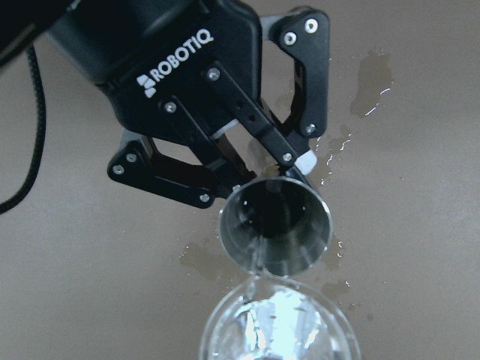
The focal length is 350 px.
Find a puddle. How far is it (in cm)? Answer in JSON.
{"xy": [376, 80], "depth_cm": 32.6}
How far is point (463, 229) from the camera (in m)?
0.347
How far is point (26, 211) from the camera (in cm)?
39.4
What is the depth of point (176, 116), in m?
0.165
